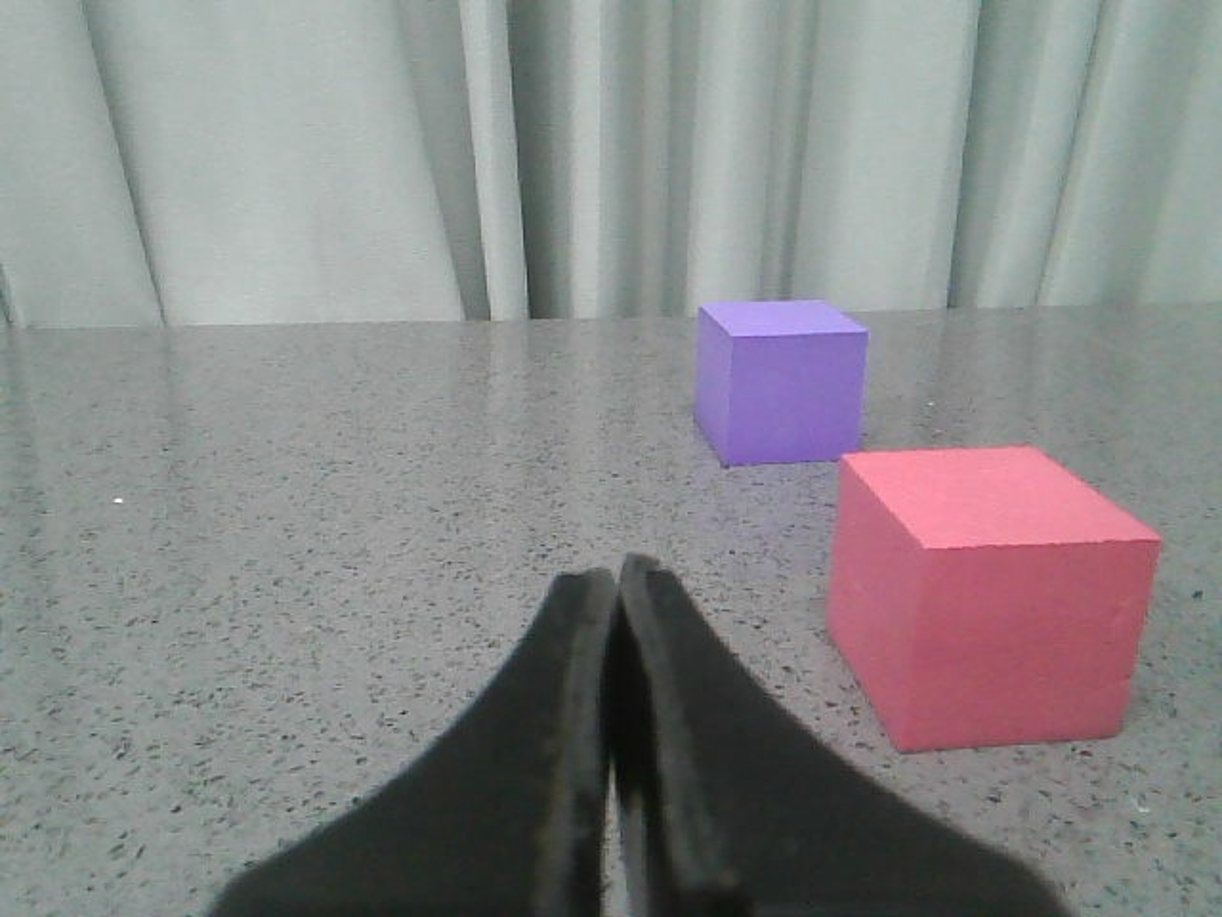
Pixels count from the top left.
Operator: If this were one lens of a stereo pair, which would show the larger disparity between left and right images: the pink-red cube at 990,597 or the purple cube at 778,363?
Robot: The pink-red cube.
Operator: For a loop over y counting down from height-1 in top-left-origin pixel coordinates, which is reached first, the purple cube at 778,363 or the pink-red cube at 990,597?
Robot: The pink-red cube.
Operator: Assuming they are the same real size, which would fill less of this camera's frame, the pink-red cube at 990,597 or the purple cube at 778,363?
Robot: The purple cube.
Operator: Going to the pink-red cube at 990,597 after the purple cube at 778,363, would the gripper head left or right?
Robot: Right.
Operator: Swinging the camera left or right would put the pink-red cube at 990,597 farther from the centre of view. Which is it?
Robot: Left.
